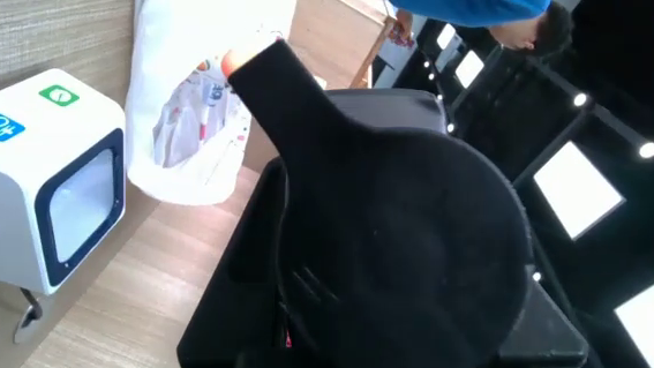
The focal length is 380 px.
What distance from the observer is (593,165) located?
9.578 ft

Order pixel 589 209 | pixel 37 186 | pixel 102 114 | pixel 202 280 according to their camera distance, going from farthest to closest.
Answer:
pixel 589 209 > pixel 202 280 > pixel 102 114 > pixel 37 186

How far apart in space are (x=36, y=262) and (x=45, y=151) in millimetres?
73

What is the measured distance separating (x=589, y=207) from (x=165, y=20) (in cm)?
335.0

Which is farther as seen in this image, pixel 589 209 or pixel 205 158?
pixel 589 209

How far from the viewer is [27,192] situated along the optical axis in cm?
19.2

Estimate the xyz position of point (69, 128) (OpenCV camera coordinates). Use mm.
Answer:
(-151, -32, 216)

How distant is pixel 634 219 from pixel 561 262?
632 mm

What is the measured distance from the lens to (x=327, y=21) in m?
0.776

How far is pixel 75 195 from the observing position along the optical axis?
0.782ft

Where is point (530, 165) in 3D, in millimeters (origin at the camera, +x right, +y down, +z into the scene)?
(1930, -177, 3626)

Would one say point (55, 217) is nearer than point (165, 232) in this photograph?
Yes

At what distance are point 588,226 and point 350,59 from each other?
2856mm

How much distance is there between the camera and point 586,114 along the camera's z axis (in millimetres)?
3182

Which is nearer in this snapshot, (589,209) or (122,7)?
(122,7)

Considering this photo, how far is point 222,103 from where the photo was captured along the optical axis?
0.557 meters

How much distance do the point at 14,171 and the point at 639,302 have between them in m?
3.094

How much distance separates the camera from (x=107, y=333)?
0.508 m

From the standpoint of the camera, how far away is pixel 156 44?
11.87 inches

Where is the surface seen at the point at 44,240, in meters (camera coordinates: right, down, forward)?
(-0.169, 0.034, 0.220)

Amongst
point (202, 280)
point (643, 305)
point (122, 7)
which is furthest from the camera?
point (643, 305)

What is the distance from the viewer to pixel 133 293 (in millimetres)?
568
